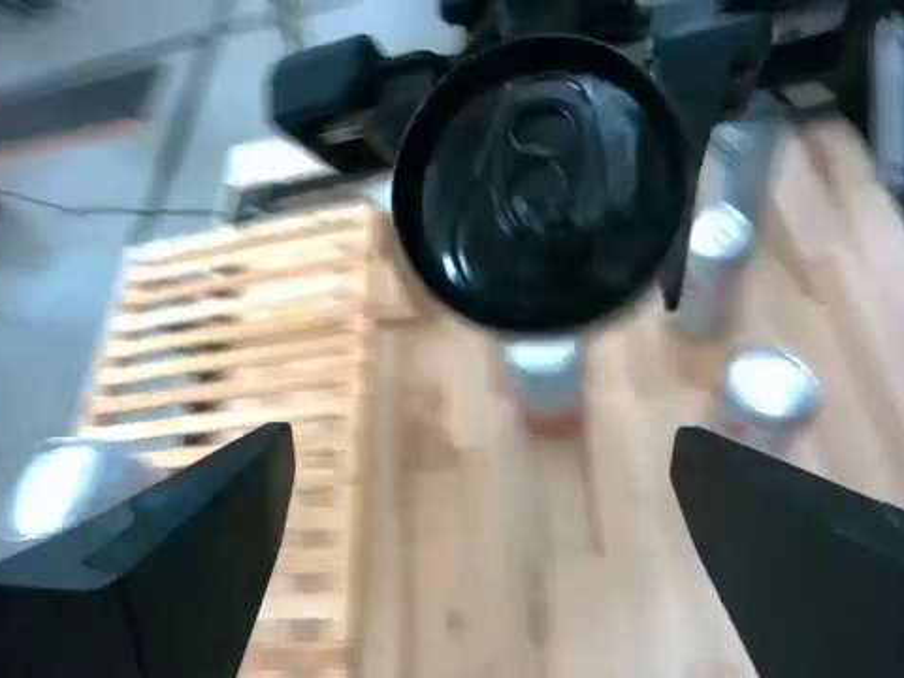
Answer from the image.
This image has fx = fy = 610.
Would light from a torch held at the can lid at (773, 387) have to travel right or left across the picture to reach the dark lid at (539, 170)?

left

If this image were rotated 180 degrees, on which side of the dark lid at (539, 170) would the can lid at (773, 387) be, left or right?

left

